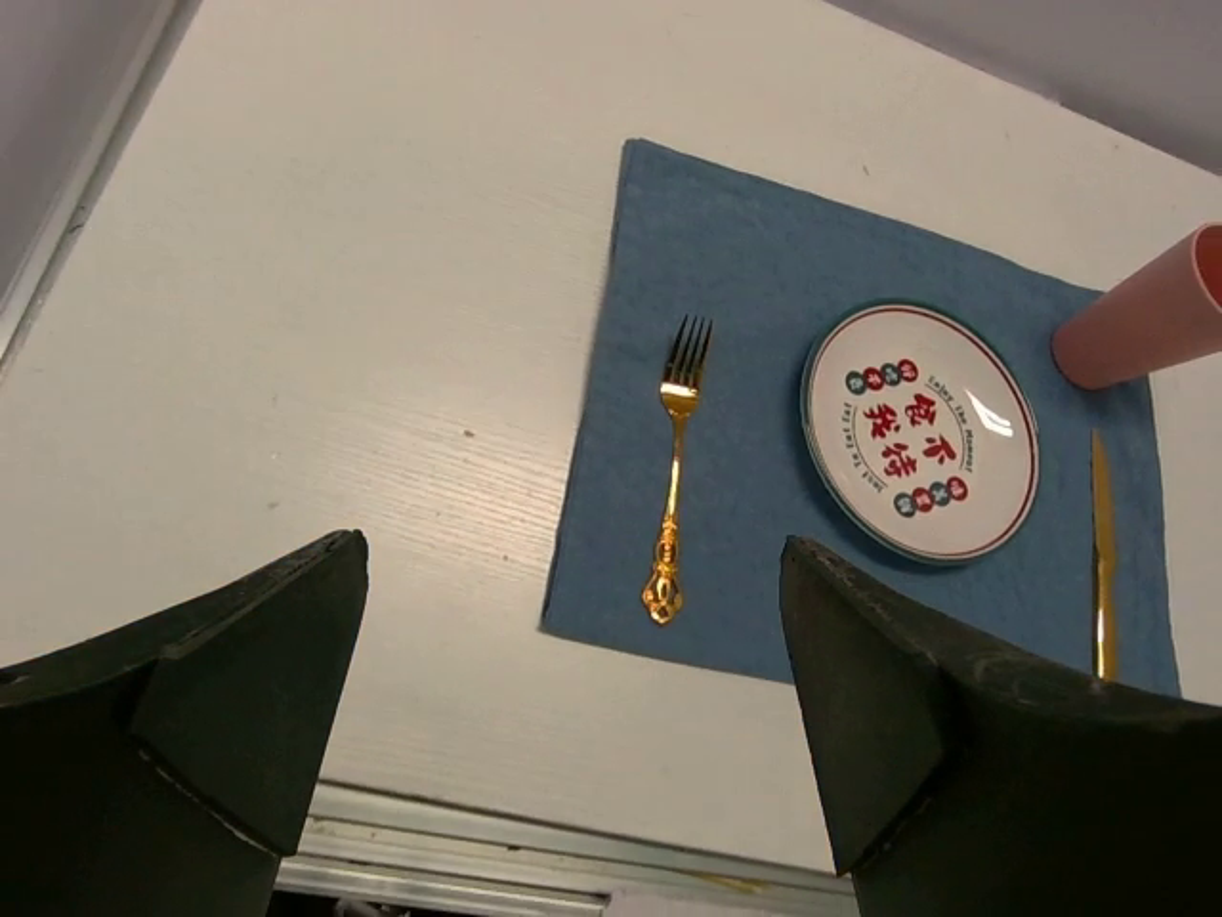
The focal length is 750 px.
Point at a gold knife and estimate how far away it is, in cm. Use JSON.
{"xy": [1104, 654], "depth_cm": 54.4}
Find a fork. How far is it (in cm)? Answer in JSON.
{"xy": [684, 363], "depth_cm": 51.7}
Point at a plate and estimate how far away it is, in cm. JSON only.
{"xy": [919, 421], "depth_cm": 55.5}
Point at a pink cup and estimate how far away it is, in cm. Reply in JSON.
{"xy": [1159, 319], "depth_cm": 52.8}
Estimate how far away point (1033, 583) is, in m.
0.55
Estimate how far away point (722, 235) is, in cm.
55.8
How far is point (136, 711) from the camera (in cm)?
7.7
